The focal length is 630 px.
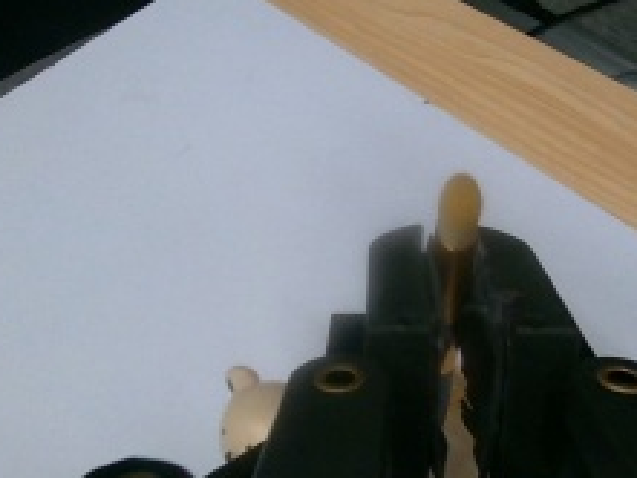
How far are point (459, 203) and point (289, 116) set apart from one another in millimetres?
264

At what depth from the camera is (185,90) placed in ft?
1.22

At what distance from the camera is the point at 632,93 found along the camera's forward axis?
0.34 m

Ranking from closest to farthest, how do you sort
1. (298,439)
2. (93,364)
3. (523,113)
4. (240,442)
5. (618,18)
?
(298,439), (240,442), (93,364), (523,113), (618,18)

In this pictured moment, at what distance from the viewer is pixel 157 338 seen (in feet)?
0.93

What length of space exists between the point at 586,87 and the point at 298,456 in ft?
1.14

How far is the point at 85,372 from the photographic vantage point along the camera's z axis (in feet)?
0.92

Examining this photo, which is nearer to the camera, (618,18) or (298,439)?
(298,439)

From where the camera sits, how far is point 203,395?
26.4 cm

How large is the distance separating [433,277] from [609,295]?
199 mm

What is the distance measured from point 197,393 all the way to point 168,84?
7.57 inches

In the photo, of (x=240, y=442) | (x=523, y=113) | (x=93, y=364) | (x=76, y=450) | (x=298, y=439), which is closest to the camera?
(x=298, y=439)

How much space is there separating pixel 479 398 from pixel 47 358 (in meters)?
0.25

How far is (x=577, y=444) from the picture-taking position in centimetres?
6.6

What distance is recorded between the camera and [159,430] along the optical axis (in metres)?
0.26

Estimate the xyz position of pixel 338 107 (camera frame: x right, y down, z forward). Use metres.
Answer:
(0.012, -0.071, 0.344)

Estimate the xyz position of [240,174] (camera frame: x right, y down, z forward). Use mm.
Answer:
(-39, -33, 329)

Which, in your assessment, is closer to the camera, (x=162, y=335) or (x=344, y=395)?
(x=344, y=395)

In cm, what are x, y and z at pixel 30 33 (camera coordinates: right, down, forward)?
(-49.2, -35.4, 113.6)

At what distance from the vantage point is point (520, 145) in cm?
33.5

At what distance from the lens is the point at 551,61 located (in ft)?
1.20

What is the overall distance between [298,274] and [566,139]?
0.17m

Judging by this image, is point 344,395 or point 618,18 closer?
point 344,395
